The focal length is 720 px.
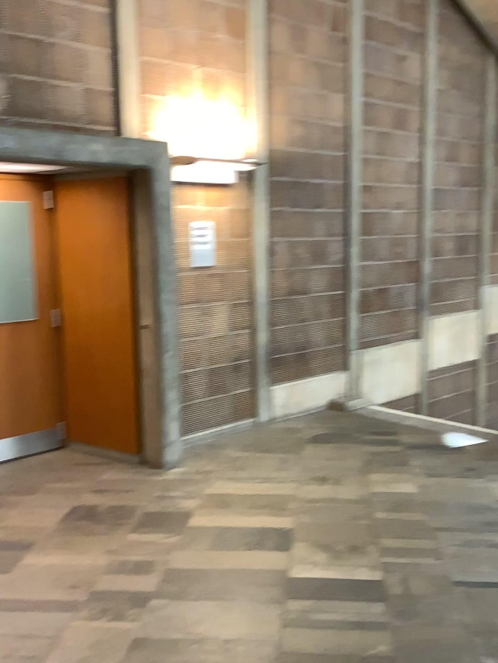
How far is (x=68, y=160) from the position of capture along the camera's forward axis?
171 inches

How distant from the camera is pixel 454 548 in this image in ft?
12.0

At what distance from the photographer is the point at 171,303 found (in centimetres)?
497

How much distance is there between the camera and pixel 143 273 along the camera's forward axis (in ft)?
16.3

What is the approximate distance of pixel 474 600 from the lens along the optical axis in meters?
3.16

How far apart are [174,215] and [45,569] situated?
2451mm

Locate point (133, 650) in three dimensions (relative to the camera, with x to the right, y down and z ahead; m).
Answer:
(-0.45, 1.25, 2.85)

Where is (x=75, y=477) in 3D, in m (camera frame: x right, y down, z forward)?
(-1.16, 0.98, 4.91)

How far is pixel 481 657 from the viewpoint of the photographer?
274 centimetres

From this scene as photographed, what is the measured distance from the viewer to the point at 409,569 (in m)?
3.45

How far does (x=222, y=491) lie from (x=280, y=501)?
41 centimetres

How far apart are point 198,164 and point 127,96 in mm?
658

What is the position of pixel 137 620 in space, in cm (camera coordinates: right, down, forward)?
(-47, 122, 307)

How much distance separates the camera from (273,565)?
11.6 feet

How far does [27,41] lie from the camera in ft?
14.5

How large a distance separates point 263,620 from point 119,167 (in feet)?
9.66
